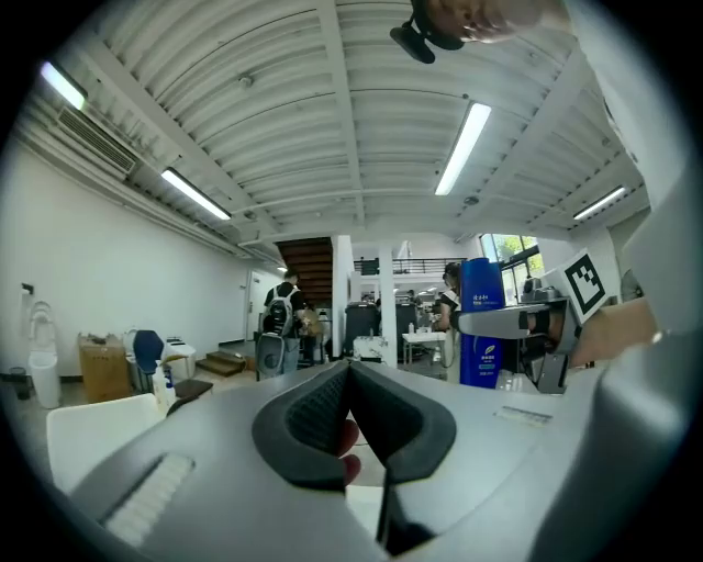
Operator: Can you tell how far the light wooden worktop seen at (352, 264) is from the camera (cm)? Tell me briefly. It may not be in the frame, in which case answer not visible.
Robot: not visible
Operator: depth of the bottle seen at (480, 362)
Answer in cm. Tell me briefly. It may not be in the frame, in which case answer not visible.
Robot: Depth: 14 cm.
